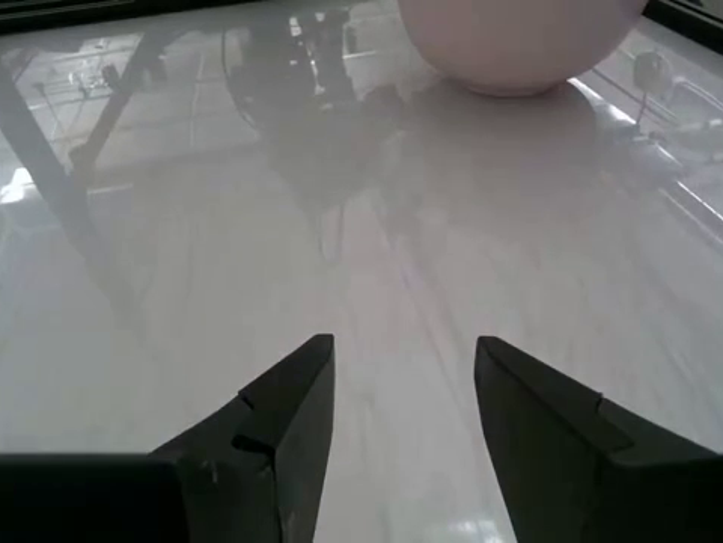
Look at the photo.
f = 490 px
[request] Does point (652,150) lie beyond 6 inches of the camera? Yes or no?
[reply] yes
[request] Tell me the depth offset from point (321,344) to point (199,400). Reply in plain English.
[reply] Roughly 3.6 inches farther from the camera.
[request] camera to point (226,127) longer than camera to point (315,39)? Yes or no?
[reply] no
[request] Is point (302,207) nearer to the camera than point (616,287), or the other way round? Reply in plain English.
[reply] That's point (616,287).
